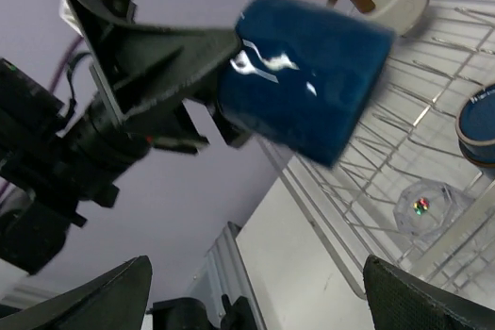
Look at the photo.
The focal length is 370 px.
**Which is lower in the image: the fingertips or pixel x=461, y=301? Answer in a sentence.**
In the image, pixel x=461, y=301 appears lower than the fingertips.

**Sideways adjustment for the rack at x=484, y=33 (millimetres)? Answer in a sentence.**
The horizontal offset in the image from the tool tip to the rack at x=484, y=33 is 251 mm right.

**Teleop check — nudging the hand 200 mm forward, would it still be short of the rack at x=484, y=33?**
yes

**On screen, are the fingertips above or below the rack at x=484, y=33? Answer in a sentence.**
In the photo, the fingertips are below the rack at x=484, y=33.

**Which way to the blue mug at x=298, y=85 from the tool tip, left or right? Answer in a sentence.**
To bring the tool in line with the blue mug at x=298, y=85, nudge it right.

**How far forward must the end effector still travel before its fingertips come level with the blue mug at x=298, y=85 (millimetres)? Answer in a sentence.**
The along-axis distance from the fingertips to the blue mug at x=298, y=85 works out to 96 mm.

